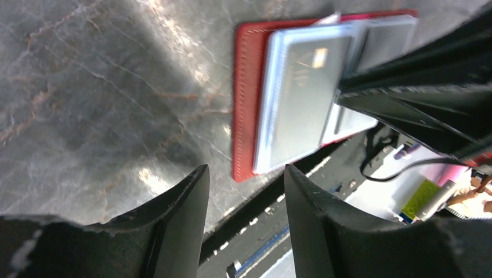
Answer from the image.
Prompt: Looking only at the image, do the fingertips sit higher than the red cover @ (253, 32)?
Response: Nope.

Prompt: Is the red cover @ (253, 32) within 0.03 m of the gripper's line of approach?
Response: nope

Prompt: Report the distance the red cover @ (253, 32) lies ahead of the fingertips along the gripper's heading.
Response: Around 3.9 cm forward.

